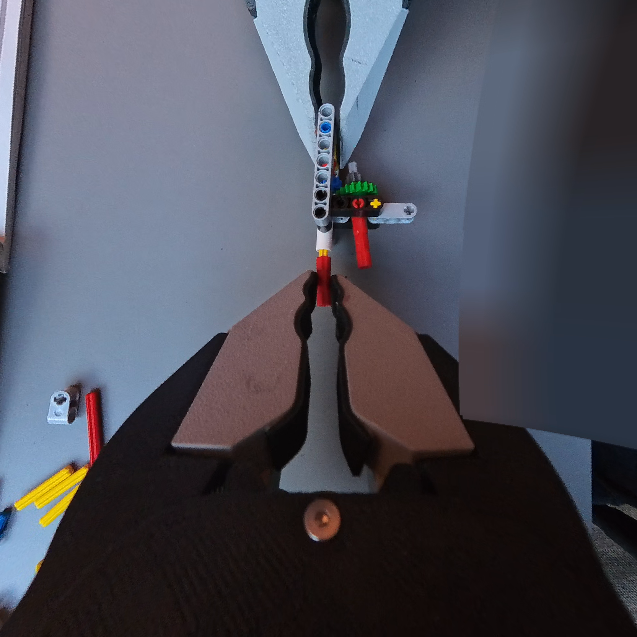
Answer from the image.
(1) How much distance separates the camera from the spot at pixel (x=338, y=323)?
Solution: 12.0 centimeters
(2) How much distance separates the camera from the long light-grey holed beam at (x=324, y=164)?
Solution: 14.1 centimeters
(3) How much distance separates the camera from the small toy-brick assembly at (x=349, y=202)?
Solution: 14.2 centimeters
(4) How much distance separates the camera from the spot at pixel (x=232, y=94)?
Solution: 16.8 centimeters
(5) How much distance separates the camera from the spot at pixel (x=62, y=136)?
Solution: 15.3 centimeters
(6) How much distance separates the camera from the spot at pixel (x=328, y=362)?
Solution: 17.0 centimeters
